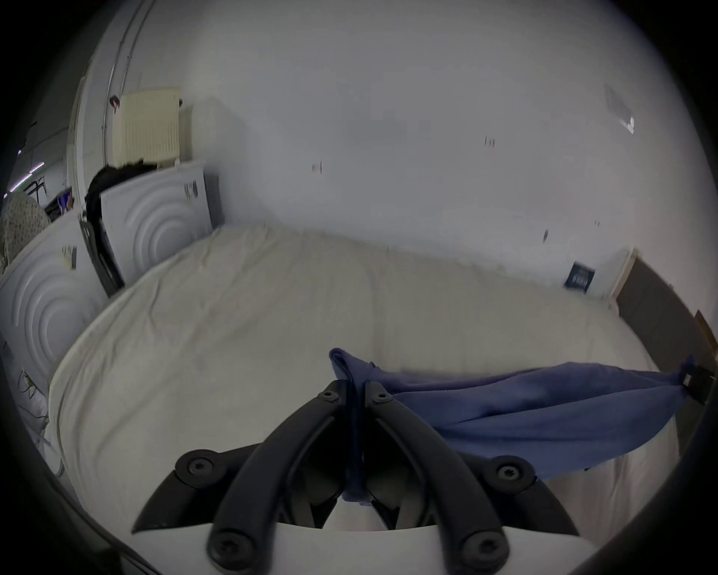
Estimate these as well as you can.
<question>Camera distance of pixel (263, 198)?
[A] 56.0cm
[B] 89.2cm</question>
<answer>B</answer>
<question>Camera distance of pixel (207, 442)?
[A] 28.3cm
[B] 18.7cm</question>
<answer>B</answer>
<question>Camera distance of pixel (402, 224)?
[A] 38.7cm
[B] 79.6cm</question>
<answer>B</answer>
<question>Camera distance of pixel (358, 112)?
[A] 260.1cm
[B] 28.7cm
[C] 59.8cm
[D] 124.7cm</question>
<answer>C</answer>
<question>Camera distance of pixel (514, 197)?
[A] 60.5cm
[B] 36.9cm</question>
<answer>A</answer>
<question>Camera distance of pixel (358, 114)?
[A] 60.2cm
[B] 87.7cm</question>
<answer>A</answer>
